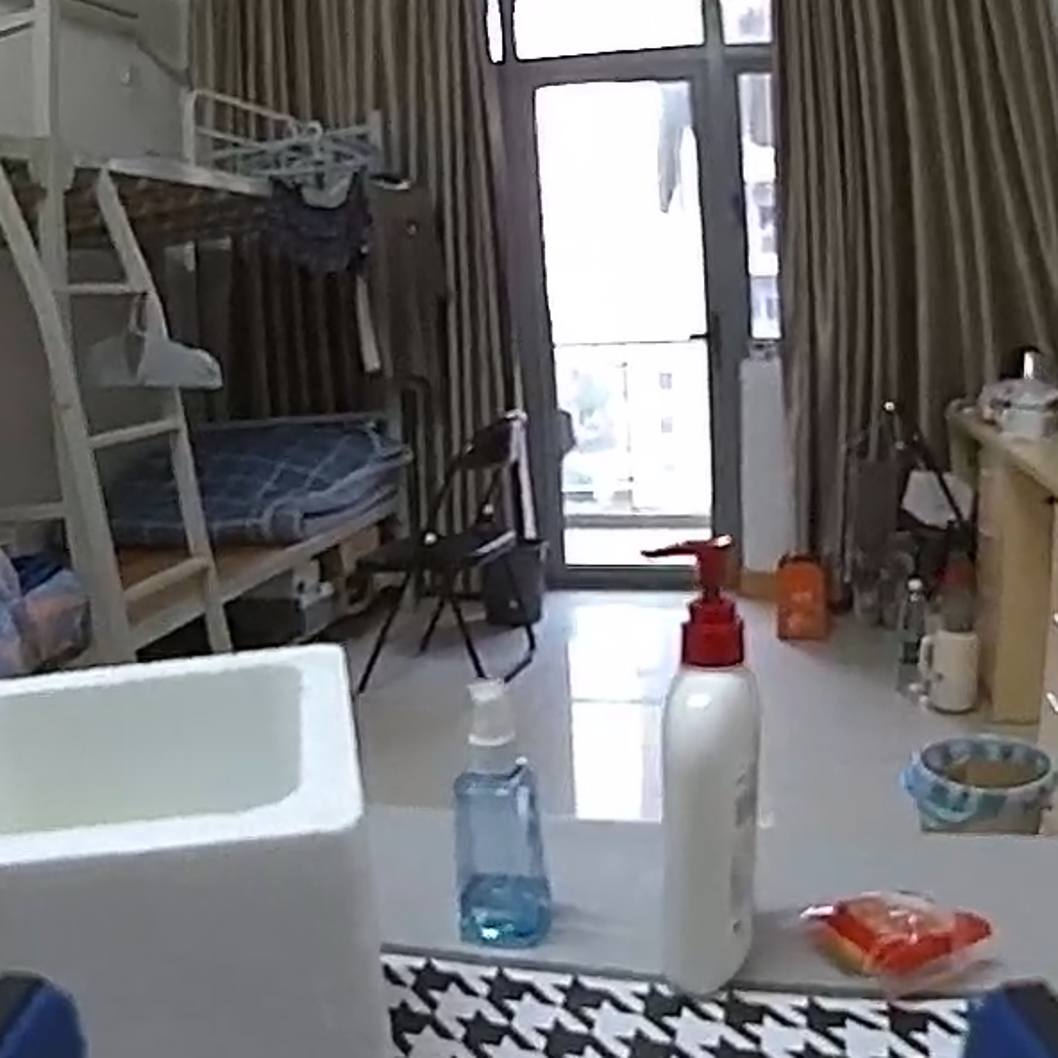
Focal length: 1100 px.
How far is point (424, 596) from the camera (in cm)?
385.8
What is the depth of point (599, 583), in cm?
424.0
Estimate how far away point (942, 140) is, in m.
3.29
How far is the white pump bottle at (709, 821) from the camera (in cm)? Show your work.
Real span ≈ 19.7 cm
Edges: (702, 542), (714, 991)
Span in pixels = √((714 − 702)² + (991 − 542)²) = 449 px
Distance from the camera = focal length × real span / span in pixels = 1100 × 19.7 / 449 = 48.3 cm
